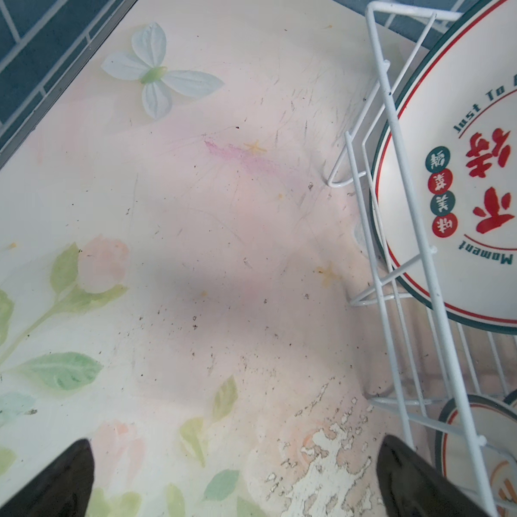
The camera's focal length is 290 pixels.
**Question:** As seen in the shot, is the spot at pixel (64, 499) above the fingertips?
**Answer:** No.

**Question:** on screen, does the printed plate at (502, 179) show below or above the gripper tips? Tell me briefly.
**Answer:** In the picture, the printed plate at (502, 179) is above the gripper tips.

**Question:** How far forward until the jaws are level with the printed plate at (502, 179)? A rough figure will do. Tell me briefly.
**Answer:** 142 millimetres ahead.

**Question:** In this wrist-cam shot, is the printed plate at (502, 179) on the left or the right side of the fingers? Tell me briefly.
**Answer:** Should be right.

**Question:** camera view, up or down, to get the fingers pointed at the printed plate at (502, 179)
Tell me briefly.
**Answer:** Up, toward the printed plate at (502, 179).

